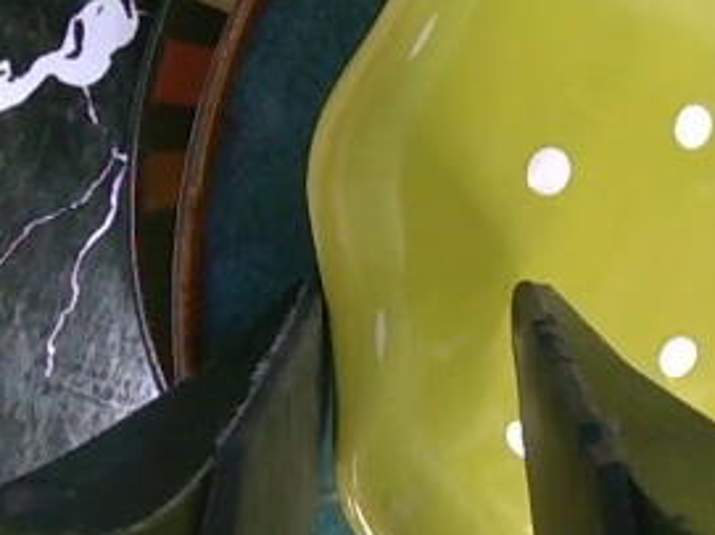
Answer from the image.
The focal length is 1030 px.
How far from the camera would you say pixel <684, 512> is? About 6.9 cm.
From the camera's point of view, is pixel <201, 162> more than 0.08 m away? Yes.
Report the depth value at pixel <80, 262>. About 21.6 cm.
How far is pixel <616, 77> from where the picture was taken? About 15.3 cm.
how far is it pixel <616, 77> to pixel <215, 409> About 8.6 cm.
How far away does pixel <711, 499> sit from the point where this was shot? About 7.4 cm.
